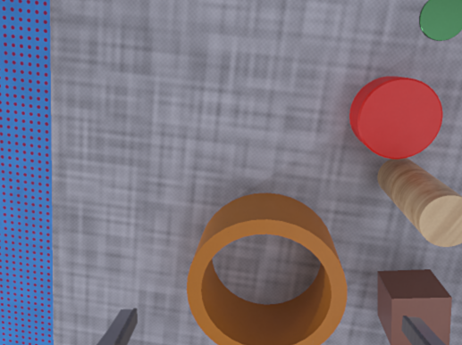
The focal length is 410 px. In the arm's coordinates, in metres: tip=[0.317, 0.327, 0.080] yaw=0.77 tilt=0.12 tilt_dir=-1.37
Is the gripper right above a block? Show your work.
Block: at (412, 302)
Going straight down, the gripper lands at: (268, 179)
Error right in the image ≈ 0.089 m
Error up in the image ≈ -0.064 m
Image right, in the arm's axes = (cos(yaw), sin(yaw)) = (cos(0.77), sin(0.77)) = (0.718, 0.696)
Image up, in the arm's axes = (-sin(yaw), cos(yaw)) = (-0.696, 0.718)
Move = error right * image right + error up * image up = 0.089 * (0.718, 0.696) + (-0.064) * (-0.696, 0.718) = (0.108, 0.016) m
New position = tip + move = (0.317, 0.327) + (0.108, 0.016) = (0.425, 0.343) m
Distance to move = sqrt(0.108^2 + 0.016^2) = 0.109 m
Lined up (within 0.02 m)? 0.109 >= 0.02, so no
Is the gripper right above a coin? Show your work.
Coin: at (443, 16)
Going straight down, the gripper lands at: (268, 179)
Error right in the image ≈ 0.097 m
Error up in the image ≈ 0.101 m
Image right, in the arm's axes = (cos(yaw), sin(yaw)) = (cos(0.77), sin(0.77)) = (0.718, 0.696)
Image up, in the arm's axes = (-sin(yaw), cos(yaw)) = (-0.696, 0.718)
Move = error right * image right + error up * image up = 0.097 * (0.718, 0.696) + 0.101 * (-0.696, 0.718) = (-0.001, 0.140) m
New position = tip + move = (0.317, 0.327) + (-0.001, 0.140) = (0.316, 0.467) m
Distance to move = sqrt((-0.001)^2 + 0.140^2) = 0.140 m
Lined up (within 0.02 m)? 0.140 >= 0.02, so no
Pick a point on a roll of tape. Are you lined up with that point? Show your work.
Roll of tape: at (267, 321)
Going straight down, the gripper lands at: (268, 179)
Error right in the image ≈ 0.004 m
Error up in the image ≈ -0.094 m
Image right, in the arm's axes = (cos(yaw), sin(yaw)) = (cos(0.77), sin(0.77)) = (0.718, 0.696)
Image up, in the arm's axes = (-sin(yaw), cos(yaw)) = (-0.696, 0.718)
Move = error right * image right + error up * image up = 0.004 * (0.718, 0.696) + (-0.094) * (-0.696, 0.718) = (0.068, -0.065) m
New position = tip + move = (0.317, 0.327) + (0.068, -0.065) = (0.385, 0.262) m
Distance to move = sqrt(0.068^2 + (-0.065)^2) = 0.094 m
Lined up (within 0.02 m)? 0.094 >= 0.02, so no
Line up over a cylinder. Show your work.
Cylinder: at (428, 202)
Going straight down, the gripper lands at: (268, 179)
Error right in the image ≈ 0.073 m
Error up in the image ≈ 0.014 m, ignoring height (the point only appears below the landing spot because of the viewpoint)
Image right, in the arm's axes = (cos(yaw), sin(yaw)) = (cos(0.77), sin(0.77)) = (0.718, 0.696)
Image up, in the arm's axes = (-sin(yaw), cos(yaw)) = (-0.696, 0.718)
Move = error right * image right + error up * image up = 0.073 * (0.718, 0.696) + 0.014 * (-0.696, 0.718) = (0.043, 0.061) m
New position = tip + move = (0.317, 0.327) + (0.043, 0.061) = (0.360, 0.388) m
Distance to move = sqrt(0.043^2 + 0.061^2) = 0.075 m
Lined up already (within 0.02 m)? 0.075 >= 0.02, so no
